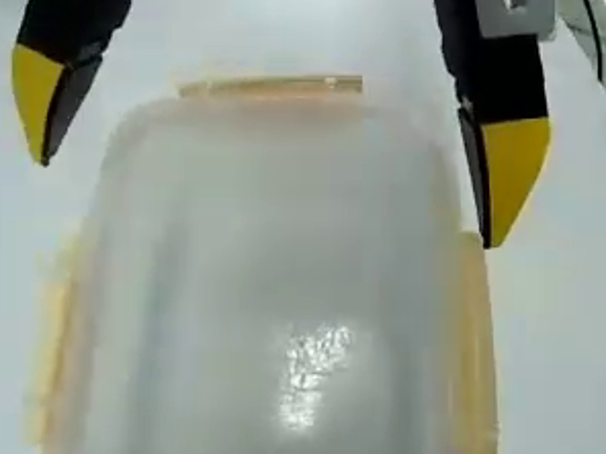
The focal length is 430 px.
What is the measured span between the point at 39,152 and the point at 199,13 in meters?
0.21

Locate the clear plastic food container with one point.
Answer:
[265,397]

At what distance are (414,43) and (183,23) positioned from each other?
0.16 metres

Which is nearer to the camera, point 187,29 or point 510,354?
point 510,354

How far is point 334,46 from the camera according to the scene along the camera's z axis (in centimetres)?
26.2

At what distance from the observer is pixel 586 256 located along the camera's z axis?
186 millimetres

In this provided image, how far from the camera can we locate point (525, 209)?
0.20m

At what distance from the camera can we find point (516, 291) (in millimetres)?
177

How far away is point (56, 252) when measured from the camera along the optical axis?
0.642 feet

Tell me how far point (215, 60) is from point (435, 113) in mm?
136

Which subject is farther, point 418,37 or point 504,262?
point 418,37

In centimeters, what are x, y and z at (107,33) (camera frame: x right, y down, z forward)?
(-5.7, -6.3, 11.6)

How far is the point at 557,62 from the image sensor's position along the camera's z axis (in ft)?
0.87

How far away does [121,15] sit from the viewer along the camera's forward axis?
4.55 inches

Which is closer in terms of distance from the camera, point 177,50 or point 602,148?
point 602,148

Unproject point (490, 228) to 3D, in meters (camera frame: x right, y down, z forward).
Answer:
(0.059, -0.002, 0.128)

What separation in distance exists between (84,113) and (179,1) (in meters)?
0.13

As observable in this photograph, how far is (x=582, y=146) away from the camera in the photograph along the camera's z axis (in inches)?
8.79
